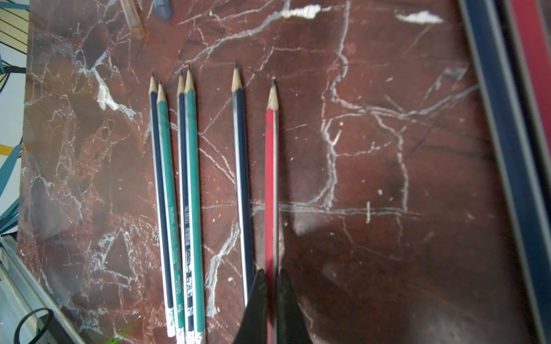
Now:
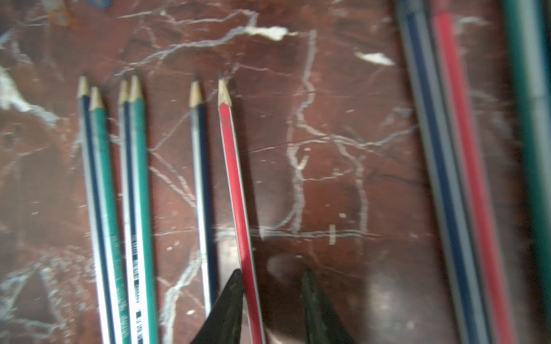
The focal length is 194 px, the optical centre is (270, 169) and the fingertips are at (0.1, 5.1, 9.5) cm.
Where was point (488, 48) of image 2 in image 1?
out of view
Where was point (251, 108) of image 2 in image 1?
[285, 88]
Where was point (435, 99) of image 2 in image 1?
[497, 51]
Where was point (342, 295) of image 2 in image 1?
[379, 279]
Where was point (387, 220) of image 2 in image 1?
[435, 198]
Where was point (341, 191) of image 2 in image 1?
[378, 166]
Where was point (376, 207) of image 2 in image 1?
[420, 183]
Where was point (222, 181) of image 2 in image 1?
[258, 160]
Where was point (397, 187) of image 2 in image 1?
[447, 160]
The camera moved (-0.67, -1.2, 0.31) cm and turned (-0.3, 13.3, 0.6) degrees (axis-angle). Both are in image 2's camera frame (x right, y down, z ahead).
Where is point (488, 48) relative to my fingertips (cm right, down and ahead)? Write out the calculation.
Same point in image 1: out of view, so can't triangulate
Depth by eye ~ 8.0 cm
Right of the camera ~ 9.0 cm
Down from the camera ~ -4.7 cm
Offset = (right, down, depth) - fingertips = (9.0, -4.7, 8.0) - (0.1, 5.1, 9.5) = (8.9, -9.8, -1.5) cm
Is that point where the fingertips would close? no
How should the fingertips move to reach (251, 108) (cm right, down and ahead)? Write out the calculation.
Same point in image 1: (285, 88)
Lens distortion: small
Corrected for the turn = (285, 88) rotated by (0.3, -13.3, -0.6) degrees = (239, 86)
Shift in y = 86 - 108 = -22 px
Pixels from centre = 86 - 169 = -83 px
Depth = (focal length * move down - pixels from centre * move ahead) / shift = (194 * (-1.2) - (-83) * 0.31) / (-22) = (-232.8 - (-25.73)) / (-22) = -207.07 / (-22) = 9.4 cm
Right of the camera ~ -0.9 cm
Down from the camera ~ -2.7 cm
Offset = (right, down, depth) - fingertips = (-0.9, -2.7, 9.4) - (0.1, 5.1, 9.5) = (-1.0, -7.8, -0.1) cm
Is that point where the fingertips would close? no
